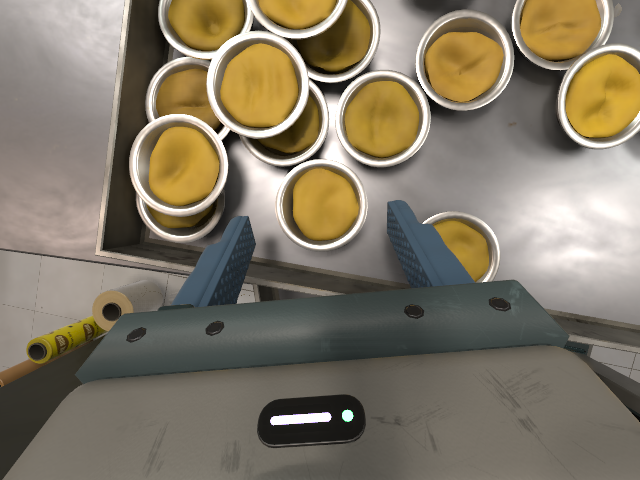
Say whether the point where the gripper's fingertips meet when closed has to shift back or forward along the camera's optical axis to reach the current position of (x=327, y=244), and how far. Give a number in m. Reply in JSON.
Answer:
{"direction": "forward", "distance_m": 0.034}

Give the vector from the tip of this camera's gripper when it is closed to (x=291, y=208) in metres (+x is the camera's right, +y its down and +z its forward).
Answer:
(-0.021, -0.014, 0.045)

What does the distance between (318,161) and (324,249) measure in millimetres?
61

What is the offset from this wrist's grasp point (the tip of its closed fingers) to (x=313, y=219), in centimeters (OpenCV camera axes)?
(-0.4, -0.5, 3.5)

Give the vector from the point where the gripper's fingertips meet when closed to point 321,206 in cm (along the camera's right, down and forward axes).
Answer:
(0.2, -1.4, 3.5)

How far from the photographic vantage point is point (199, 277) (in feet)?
0.369

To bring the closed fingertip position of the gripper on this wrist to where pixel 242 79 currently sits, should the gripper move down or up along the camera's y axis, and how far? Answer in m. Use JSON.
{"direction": "up", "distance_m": 0.091}

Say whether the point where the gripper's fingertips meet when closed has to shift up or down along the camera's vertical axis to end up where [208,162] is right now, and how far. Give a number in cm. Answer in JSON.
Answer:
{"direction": "up", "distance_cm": 4.0}

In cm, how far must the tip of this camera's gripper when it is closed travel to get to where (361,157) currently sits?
6.2

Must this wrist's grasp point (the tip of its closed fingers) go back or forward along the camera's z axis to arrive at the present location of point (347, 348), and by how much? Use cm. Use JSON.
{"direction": "back", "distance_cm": 10.1}

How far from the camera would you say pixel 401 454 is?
0.145ft

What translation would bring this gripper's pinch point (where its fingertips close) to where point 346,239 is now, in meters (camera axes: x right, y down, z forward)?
(0.019, 0.009, 0.033)

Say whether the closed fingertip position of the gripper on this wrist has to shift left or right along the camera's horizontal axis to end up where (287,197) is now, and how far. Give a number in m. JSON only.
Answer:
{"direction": "left", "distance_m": 0.023}

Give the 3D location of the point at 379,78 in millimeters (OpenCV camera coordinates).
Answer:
(40, -109, 190)

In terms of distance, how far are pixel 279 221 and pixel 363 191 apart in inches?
2.43

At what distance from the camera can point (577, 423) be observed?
0.149ft

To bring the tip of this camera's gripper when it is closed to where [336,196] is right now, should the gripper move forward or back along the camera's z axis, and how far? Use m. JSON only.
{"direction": "forward", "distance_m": 0.034}

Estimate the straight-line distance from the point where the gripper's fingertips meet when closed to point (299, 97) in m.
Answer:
0.080

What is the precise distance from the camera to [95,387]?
0.060 m

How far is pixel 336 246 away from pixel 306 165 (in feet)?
0.196
